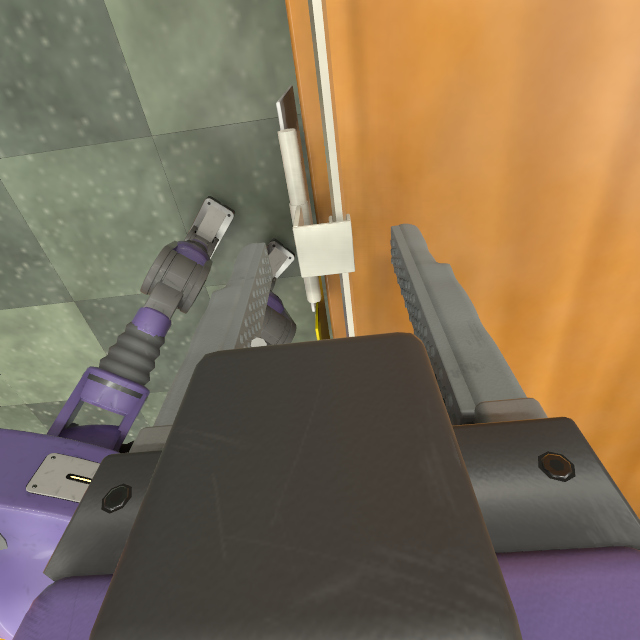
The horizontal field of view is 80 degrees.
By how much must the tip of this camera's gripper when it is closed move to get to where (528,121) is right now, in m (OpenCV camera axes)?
(0.087, -0.057, 0.000)

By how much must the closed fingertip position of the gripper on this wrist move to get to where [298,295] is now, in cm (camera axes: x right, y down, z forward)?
(-7.2, -4.8, 103.7)

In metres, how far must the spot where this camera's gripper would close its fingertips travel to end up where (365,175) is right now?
0.045

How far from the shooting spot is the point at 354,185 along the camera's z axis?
0.600ft

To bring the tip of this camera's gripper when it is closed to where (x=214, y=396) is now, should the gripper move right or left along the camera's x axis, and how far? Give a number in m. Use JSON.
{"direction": "left", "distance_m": 0.017}

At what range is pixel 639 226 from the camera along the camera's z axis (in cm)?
19.4

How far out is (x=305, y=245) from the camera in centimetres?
16.4

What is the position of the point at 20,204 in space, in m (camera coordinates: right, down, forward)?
(-0.815, -0.314, 1.036)

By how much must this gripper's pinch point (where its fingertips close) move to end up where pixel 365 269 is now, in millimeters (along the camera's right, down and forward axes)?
(21, 2, 43)

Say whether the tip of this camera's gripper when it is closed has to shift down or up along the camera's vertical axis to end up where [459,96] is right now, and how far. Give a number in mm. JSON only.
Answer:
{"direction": "up", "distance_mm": 65}

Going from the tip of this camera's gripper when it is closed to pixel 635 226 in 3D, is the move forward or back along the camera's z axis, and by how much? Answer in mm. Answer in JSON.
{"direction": "forward", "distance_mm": 28}

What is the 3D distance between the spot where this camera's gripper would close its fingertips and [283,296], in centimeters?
104.7

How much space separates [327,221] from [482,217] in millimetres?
78

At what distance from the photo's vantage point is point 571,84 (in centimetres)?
15.8

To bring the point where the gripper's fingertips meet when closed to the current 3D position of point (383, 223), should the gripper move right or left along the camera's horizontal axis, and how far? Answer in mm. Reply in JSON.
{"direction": "right", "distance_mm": 28}

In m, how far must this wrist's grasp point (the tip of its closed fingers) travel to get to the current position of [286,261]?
0.957

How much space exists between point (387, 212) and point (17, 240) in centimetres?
129.4

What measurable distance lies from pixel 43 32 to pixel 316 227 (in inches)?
41.63

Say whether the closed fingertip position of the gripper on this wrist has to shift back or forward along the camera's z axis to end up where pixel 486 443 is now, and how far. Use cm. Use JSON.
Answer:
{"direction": "back", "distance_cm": 10.6}

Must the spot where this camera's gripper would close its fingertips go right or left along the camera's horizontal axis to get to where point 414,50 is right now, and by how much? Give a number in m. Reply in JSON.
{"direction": "right", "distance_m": 0.034}
